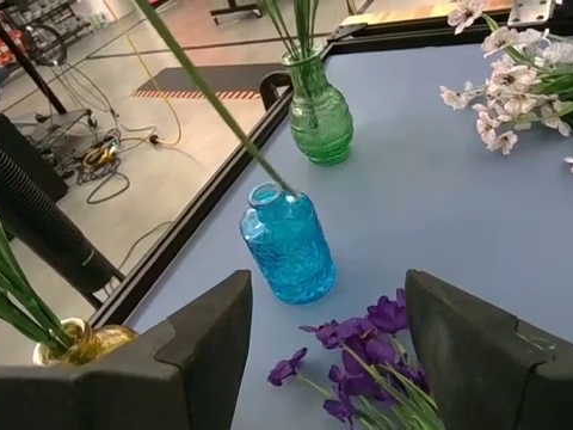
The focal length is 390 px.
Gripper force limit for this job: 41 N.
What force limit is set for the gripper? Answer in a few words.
41 N.

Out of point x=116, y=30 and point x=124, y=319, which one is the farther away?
Point x=116, y=30 is more distant.

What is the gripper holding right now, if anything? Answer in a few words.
Nothing, it looks empty.

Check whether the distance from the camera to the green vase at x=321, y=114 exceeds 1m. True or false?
False.

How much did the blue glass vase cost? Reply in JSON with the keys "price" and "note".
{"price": null, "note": "The photo doesn't show what the vase cost."}

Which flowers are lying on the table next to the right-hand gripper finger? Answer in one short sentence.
The purple flowers are lying on the table next to the right-hand finger.

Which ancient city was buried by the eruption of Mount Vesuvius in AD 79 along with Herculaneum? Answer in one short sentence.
Pompeii was buried along with Herculaneum.

